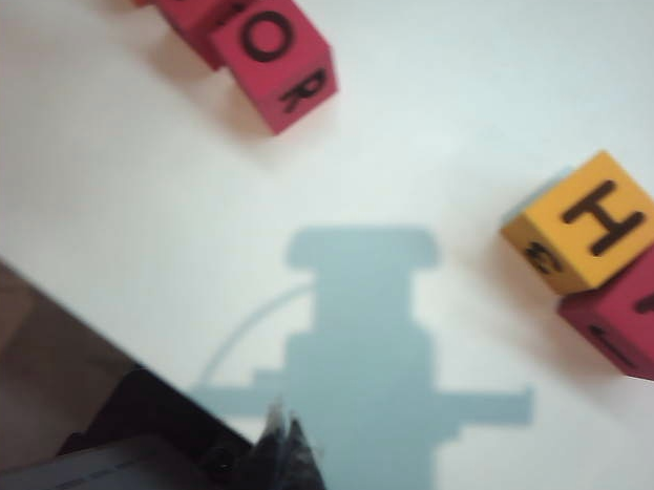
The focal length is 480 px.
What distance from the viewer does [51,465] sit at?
59.2cm

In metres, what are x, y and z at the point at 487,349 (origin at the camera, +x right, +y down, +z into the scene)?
(0.092, 0.060, 0.272)

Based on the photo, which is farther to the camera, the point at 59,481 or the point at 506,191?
the point at 59,481

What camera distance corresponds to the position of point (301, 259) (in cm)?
29.3

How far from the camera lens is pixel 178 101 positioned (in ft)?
1.054

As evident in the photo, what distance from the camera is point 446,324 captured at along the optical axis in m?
0.277

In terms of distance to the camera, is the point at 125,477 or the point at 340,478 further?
the point at 125,477

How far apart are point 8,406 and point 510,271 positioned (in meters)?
1.211

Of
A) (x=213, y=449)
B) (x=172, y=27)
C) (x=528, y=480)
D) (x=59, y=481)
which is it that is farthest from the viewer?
(x=213, y=449)

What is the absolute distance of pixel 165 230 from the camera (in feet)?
1.004

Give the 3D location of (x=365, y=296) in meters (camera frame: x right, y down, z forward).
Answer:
(0.023, 0.031, 0.285)

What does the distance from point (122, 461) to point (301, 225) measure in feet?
1.968

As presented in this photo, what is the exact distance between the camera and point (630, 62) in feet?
0.955

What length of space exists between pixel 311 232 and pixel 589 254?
0.151 meters

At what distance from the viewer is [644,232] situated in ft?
0.741

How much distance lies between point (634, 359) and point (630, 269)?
4.6 centimetres

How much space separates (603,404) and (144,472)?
665mm

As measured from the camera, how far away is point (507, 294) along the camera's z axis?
0.906 ft

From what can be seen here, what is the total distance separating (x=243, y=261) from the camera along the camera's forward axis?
0.973 ft

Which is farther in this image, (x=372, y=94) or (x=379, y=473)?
(x=372, y=94)

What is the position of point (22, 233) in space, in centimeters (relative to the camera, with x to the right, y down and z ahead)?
(-20.0, -0.8, 31.7)

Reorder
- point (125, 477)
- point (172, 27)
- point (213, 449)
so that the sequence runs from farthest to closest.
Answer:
1. point (213, 449)
2. point (125, 477)
3. point (172, 27)

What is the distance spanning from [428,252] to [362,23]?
15.8cm
